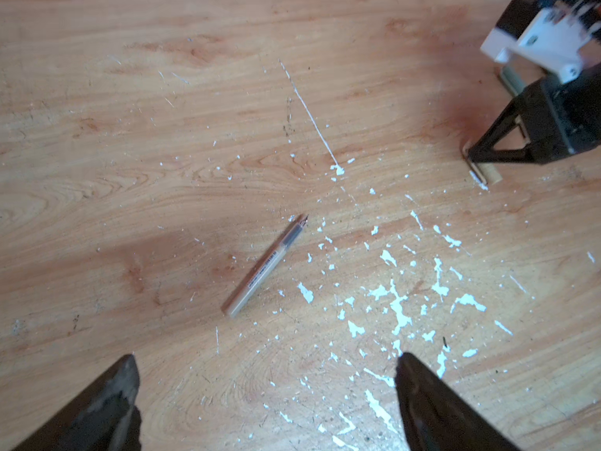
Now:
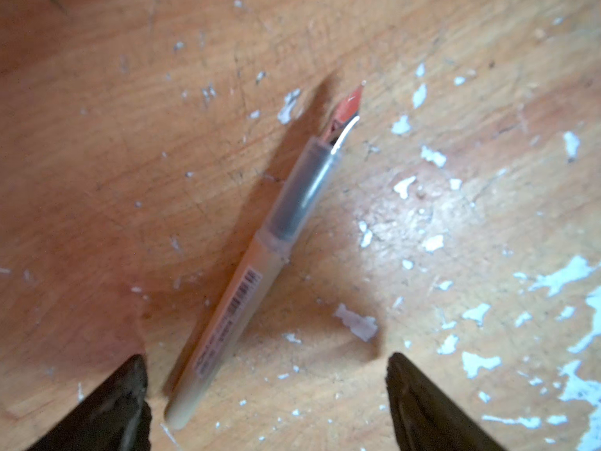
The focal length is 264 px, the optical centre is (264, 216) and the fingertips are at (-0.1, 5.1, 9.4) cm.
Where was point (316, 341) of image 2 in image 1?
[290, 297]
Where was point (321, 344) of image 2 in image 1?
[292, 299]
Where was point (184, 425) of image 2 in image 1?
[226, 329]
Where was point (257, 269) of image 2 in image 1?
[277, 251]
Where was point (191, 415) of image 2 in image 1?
[231, 323]
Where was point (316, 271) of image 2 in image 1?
[293, 266]
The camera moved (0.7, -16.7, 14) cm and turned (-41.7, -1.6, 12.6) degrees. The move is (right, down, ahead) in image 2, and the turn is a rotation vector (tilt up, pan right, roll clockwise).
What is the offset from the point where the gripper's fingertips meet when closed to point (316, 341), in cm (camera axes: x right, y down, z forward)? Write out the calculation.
Match in image 1: (290, 297)
Lens distortion: small
Corrected for the turn = (290, 297) rotated by (41.7, 1.6, -12.6) degrees = (295, 87)
Disparity in y = 87 − 341 = -254 px
Pixels from centre = 87 − 216 = -129 px
Depth = (focal length × move down − pixels from centre × move ahead) / disparity = (264 × (-16.7) − (-129) × 14) / (-254) = (-4408.8 − (-1806)) / (-254) = -2602.8 / (-254) = 10.2 cm
Right of the camera ≈ 2.0 cm
Down from the camera ≈ 4.5 cm
Offset = (right, down, depth) − fingertips = (2.0, 4.5, 10.2) − (-0.1, 5.1, 9.4) = (2.1, -0.6, 0.8) cm
Between the fingers? maybe
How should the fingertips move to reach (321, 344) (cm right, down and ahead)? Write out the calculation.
Match in image 1: (292, 299)
Lens distortion: small
Corrected for the turn = (292, 299) rotated by (41.7, 1.6, -12.6) degrees = (297, 89)
Disparity in y = 89 − 344 = -255 px
Pixels from centre = 89 − 216 = -127 px
Depth = (focal length × move down − pixels from centre × move ahead) / disparity = (264 × (-16.7) − (-127) × 14) / (-255) = (-4408.8 − (-1778)) / (-255) = -2630.8 / (-255) = 10.3 cm
Right of the camera ≈ 2.2 cm
Down from the camera ≈ 4.6 cm
Offset = (right, down, depth) − fingertips = (2.2, 4.6, 10.3) − (-0.1, 5.1, 9.4) = (2.3, -0.5, 0.9) cm
Between the fingers? maybe
